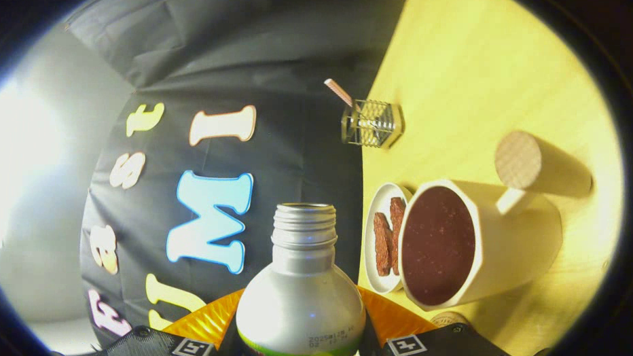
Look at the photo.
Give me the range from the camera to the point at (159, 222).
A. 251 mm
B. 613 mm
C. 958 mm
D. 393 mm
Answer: B.
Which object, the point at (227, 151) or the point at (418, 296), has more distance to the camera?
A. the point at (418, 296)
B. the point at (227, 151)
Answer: B.
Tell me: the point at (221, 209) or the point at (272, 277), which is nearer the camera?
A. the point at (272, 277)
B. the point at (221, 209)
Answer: A.
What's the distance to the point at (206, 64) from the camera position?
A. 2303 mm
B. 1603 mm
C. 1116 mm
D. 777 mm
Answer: D.
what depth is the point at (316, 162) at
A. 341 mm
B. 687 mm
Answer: B.
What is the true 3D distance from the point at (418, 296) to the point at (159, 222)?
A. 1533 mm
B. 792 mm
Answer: B.
